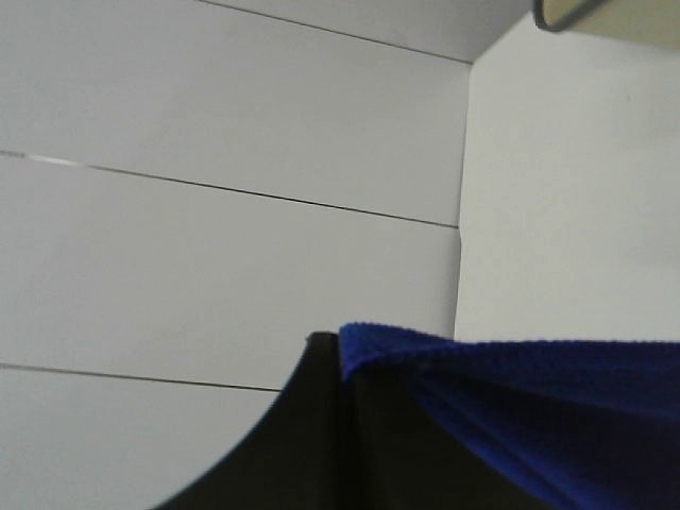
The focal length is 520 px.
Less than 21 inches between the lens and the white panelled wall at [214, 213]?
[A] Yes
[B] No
B
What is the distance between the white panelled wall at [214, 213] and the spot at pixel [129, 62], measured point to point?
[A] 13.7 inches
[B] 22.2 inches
A
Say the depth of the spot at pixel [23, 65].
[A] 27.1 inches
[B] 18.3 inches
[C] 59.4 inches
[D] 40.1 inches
D
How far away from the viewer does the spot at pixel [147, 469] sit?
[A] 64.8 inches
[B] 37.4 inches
B
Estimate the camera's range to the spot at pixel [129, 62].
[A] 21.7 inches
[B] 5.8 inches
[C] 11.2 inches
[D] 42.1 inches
D
